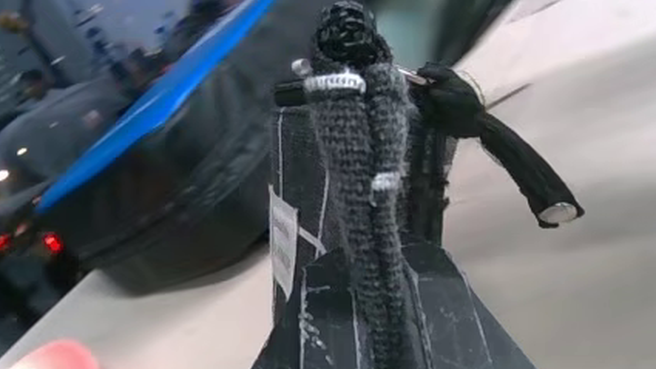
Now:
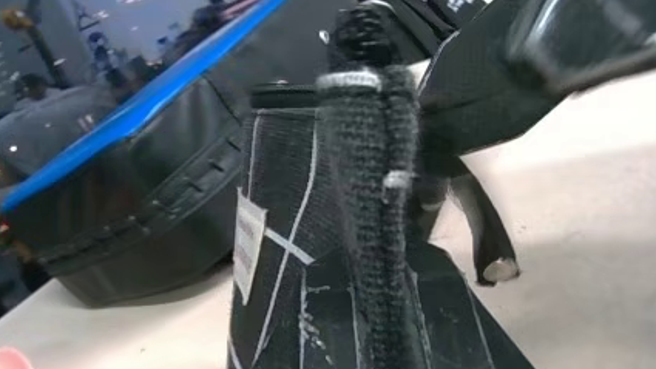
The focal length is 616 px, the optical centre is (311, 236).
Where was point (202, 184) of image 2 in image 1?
[234, 167]
